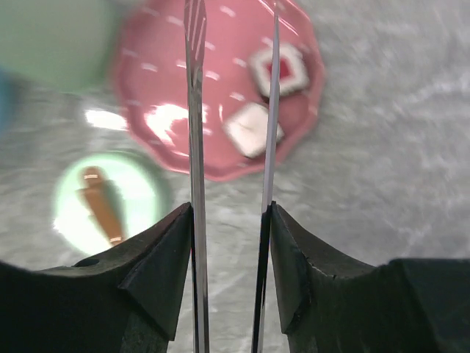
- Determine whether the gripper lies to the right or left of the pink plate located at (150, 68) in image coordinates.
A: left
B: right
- B
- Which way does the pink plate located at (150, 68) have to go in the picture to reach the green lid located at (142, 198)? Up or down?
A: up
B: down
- B
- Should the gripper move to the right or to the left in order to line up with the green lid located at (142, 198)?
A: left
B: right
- A
